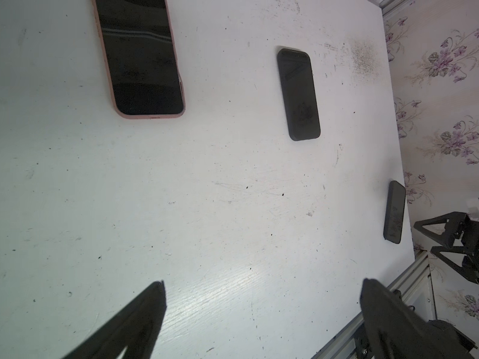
**Scanning the photo from the right edge inward, does the pink-rimmed phone at (134, 24) show up earlier than the black rectangle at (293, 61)?**
no

**Tap the black rectangle on its right side, camera view. Does the black rectangle end up farther or closer, relative to the pink-cased phone at (98, 23)?**
closer

**If the pink-cased phone at (98, 23) and the black rectangle were lined up directly in front of the lens without changing how far each is from it, which would stay fully visible, the pink-cased phone at (98, 23) or the black rectangle?**
the pink-cased phone

